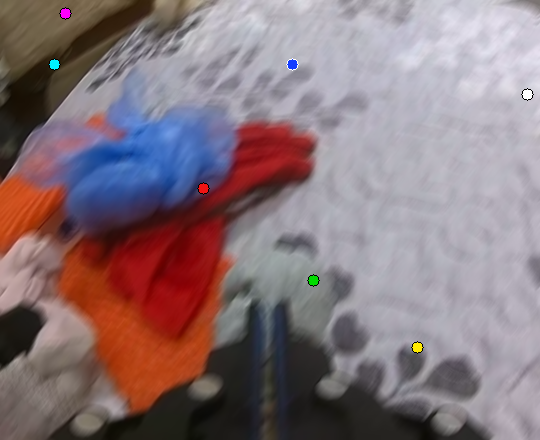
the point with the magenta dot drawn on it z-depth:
17.9 inches
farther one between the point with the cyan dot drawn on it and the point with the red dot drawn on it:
the point with the cyan dot drawn on it
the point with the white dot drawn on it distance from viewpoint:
9.2 inches
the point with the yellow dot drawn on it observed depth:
6.6 inches
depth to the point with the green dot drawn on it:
5.4 inches
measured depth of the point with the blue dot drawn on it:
12.7 inches
